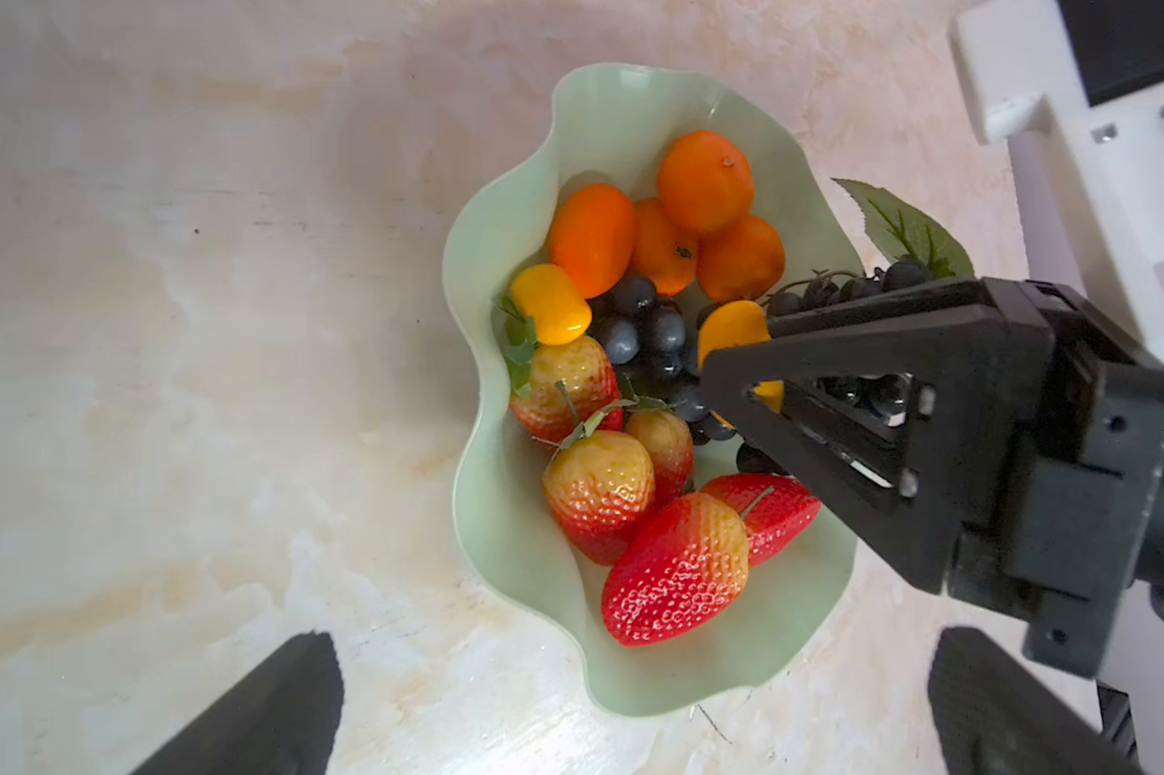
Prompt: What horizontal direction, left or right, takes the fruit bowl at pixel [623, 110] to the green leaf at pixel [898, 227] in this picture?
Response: right

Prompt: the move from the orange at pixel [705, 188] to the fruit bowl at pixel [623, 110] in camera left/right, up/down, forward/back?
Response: left by 3.3 cm, up by 2.5 cm, back by 1.5 cm

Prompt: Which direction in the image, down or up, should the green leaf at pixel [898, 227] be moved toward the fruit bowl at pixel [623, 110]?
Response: up

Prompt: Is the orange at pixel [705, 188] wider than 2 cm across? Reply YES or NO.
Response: YES

